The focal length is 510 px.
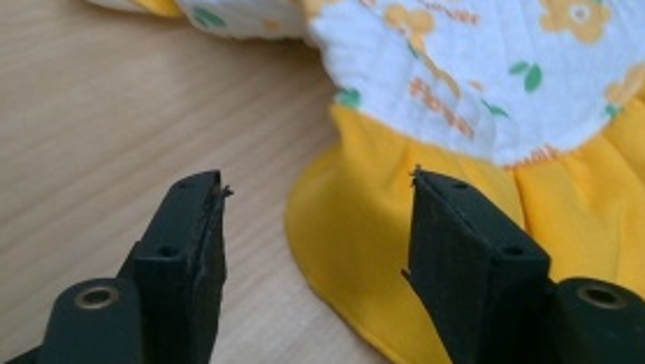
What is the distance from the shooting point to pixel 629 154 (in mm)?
198

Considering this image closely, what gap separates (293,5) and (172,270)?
14.1 cm

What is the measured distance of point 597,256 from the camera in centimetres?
16.7

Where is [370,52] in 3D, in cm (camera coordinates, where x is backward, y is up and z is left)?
(-16.7, 4.2, -1.5)

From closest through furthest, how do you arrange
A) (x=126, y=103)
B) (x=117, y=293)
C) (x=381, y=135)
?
(x=117, y=293) < (x=381, y=135) < (x=126, y=103)

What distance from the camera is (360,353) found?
159 mm

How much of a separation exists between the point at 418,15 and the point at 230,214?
0.12 m

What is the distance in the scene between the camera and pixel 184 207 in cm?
8.6

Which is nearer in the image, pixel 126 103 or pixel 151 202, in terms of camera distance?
pixel 151 202

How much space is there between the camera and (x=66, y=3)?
0.770 ft

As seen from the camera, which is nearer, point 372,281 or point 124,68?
point 372,281

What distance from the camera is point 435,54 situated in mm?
217

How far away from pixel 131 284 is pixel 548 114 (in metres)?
0.18

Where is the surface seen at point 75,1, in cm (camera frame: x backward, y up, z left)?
(-23.6, 8.9, 12.2)

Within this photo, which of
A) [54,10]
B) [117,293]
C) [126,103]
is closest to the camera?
[117,293]

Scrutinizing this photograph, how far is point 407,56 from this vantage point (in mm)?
171

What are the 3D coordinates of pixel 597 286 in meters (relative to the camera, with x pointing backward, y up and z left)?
(-0.074, -0.014, -0.038)

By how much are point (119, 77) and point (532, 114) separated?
0.17 m

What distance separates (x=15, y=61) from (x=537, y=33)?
9.01 inches

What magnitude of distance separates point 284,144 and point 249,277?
0.06m

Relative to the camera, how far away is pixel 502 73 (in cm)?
21.5

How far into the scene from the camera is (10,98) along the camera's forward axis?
200 mm

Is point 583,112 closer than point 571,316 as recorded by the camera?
No
